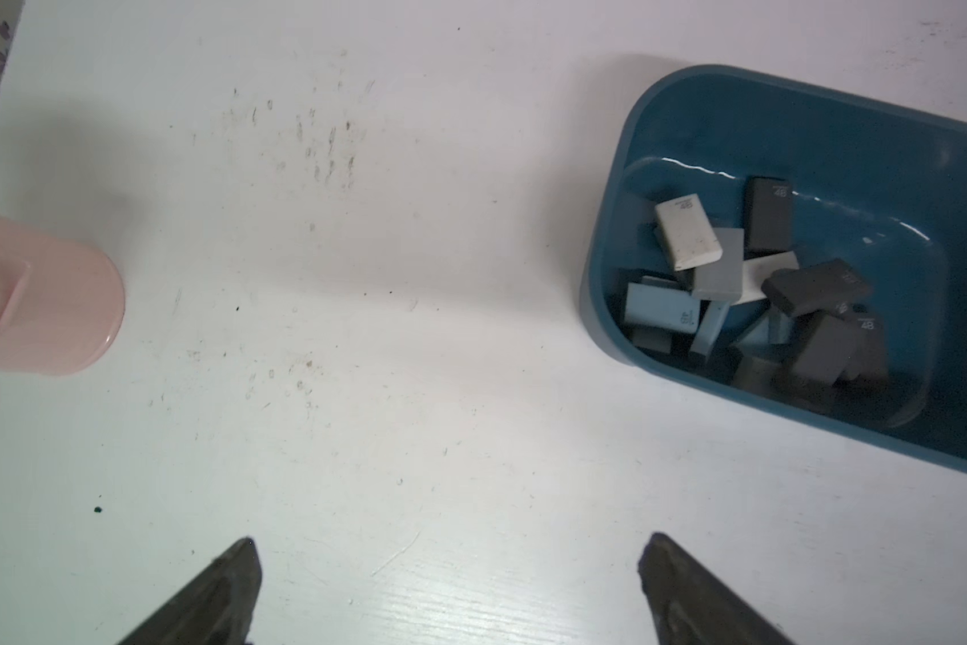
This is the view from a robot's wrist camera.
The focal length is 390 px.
Q: Along the approach direction, how far is the storage box at [771, 118] past the fingertips? Report lengths in inches. Round it. Just the number.
A: 7
Q: from the fingertips, is the pen cup at [29, 310] under 14 inches away
A: Yes
Q: The storage box at [771, 118], left of the hand or right of it?
A: right
